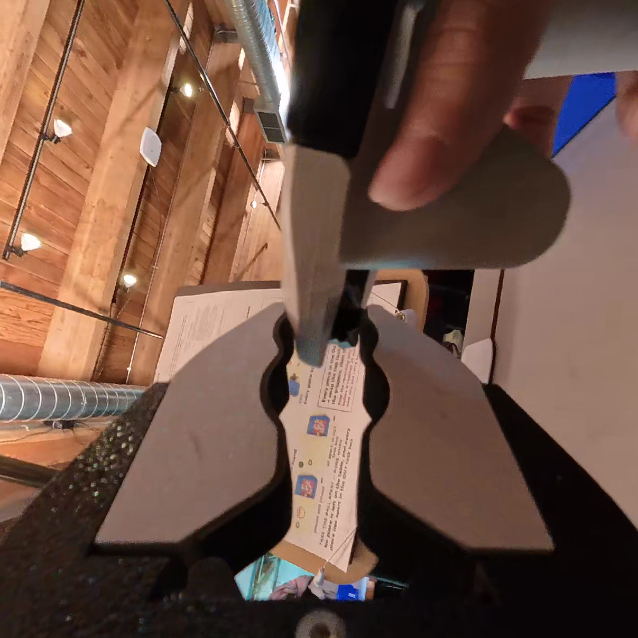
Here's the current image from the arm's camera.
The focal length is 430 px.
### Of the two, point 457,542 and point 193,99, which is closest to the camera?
point 457,542

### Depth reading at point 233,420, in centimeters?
8.3 cm

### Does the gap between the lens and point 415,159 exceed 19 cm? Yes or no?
no

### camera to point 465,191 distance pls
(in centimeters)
9.0 cm

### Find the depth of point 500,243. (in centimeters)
9.0 cm

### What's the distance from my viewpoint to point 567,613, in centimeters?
5.2 cm

